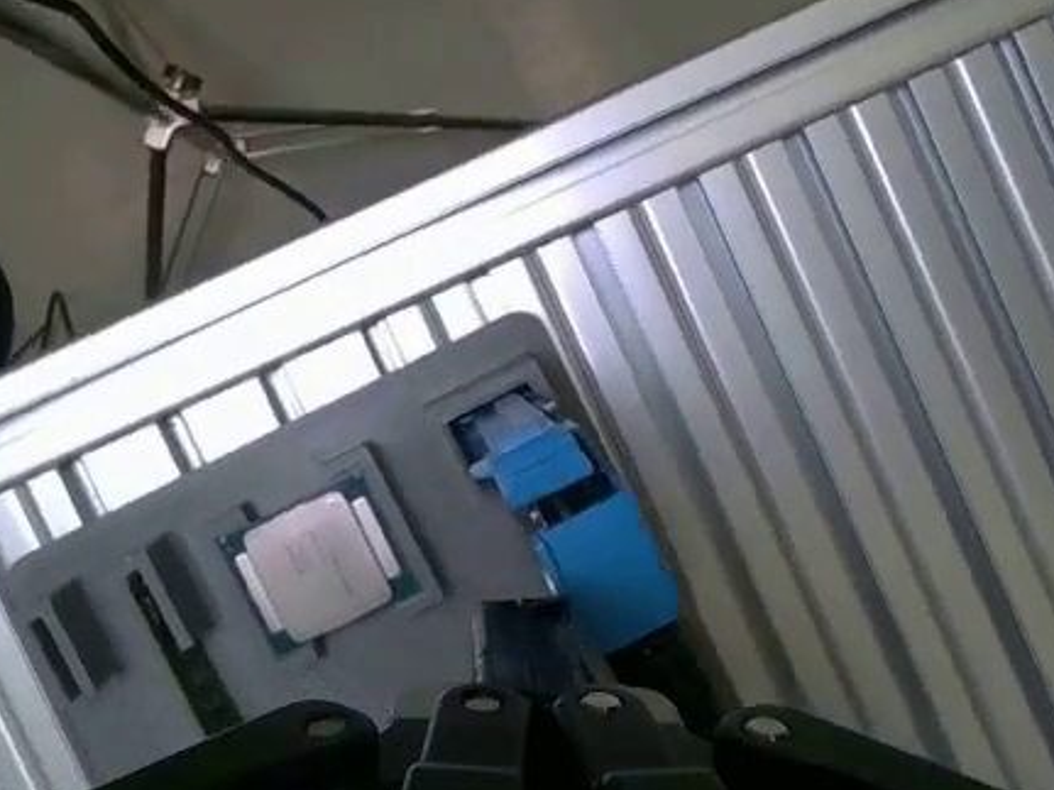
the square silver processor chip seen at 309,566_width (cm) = 4.7
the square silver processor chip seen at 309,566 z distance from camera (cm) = 32.0
